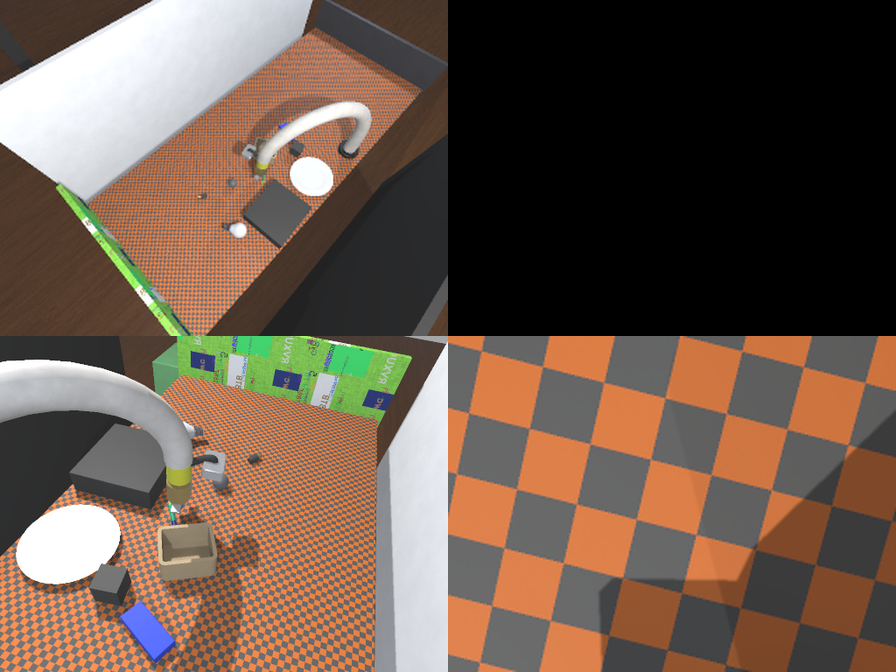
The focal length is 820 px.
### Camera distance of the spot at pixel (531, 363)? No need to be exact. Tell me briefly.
Depth: 0.14 m.

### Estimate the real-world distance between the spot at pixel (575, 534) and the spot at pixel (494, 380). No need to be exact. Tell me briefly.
~0.03 m

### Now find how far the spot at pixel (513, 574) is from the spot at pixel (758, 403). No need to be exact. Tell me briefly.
About 0.05 m.

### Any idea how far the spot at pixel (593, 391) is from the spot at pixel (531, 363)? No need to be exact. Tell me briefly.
I'd say 0.01 m.

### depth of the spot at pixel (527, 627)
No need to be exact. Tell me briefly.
It's 0.14 m away.

